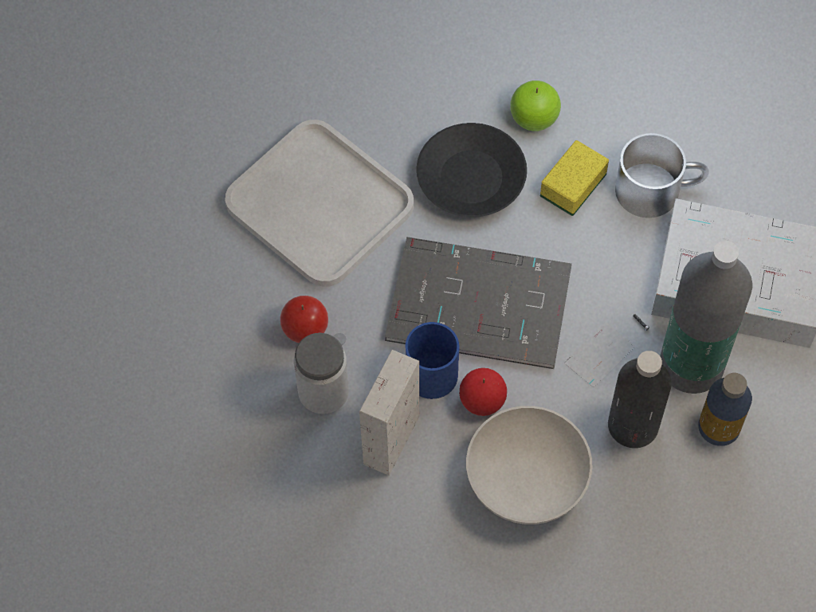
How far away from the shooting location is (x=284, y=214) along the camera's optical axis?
2.523m

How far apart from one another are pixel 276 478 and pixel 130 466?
193mm

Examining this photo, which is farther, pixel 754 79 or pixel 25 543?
pixel 754 79

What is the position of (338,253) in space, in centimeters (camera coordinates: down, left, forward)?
(-7.4, 9.7, 249.3)

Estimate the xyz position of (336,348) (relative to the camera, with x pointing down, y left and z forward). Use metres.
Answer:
(0.055, 0.092, 2.297)

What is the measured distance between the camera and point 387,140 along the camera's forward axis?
2582 mm

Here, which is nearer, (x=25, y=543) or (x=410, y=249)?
(x=25, y=543)

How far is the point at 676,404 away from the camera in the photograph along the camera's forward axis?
2386mm

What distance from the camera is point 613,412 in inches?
91.01

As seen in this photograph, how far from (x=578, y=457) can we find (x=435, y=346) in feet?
0.807

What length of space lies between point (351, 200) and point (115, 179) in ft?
1.112

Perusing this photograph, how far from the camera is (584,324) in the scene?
2.442 m

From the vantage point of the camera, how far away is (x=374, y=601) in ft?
7.427

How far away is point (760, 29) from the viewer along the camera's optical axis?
266.6 cm

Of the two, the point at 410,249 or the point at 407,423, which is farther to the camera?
the point at 410,249

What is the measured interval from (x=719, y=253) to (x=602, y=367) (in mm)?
330

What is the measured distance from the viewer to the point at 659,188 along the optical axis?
2.449 metres
